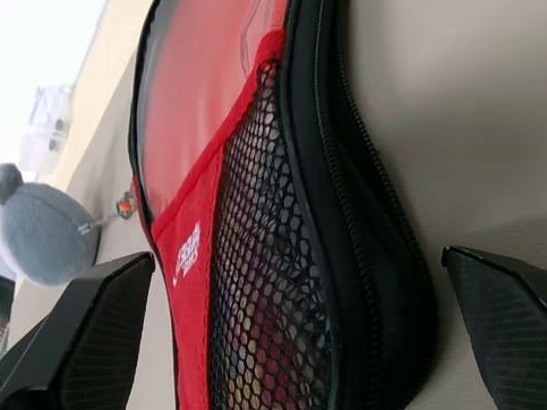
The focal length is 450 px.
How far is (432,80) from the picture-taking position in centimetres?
12.6

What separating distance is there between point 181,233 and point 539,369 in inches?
5.09

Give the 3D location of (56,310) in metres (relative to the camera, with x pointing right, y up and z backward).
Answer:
(-0.035, -0.017, -0.068)

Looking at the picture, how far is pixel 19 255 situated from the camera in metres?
0.35

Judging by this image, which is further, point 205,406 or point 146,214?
point 146,214

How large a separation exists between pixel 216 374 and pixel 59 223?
301 millimetres

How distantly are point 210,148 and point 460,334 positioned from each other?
98 mm

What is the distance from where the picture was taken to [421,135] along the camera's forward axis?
124 mm

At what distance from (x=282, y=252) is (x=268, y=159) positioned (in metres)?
0.02

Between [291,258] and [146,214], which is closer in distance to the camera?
[291,258]

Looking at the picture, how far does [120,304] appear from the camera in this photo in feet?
0.27

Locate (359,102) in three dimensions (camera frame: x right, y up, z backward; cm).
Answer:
(2.7, 3.3, -14.5)

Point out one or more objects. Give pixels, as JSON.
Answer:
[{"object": "table tennis paddle", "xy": [264, 338]}]

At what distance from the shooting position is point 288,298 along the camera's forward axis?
3.92 inches

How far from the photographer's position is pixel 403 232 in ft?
0.37

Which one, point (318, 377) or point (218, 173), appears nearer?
point (318, 377)

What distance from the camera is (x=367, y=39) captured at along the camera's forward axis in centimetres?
15.0

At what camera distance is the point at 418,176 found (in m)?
0.12
